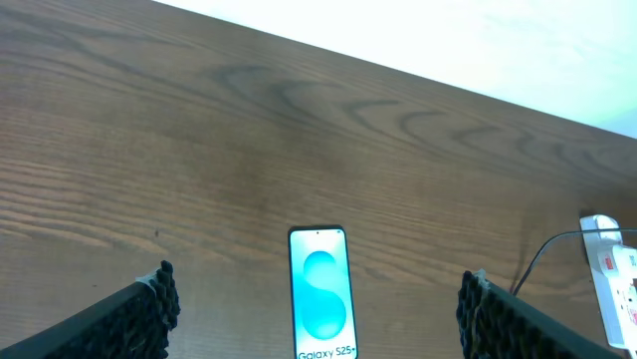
Alignment to the phone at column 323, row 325, two components please: lateral and vertical. Measure in millimeters. Answer in a sentence. The end effector points straight at the phone after shifting 3 millimetres to the right and 248 millimetres down.
What is the depth value of the phone (millimeters)? Tell me briefly. The phone appears at a camera distance of 379 millimetres.
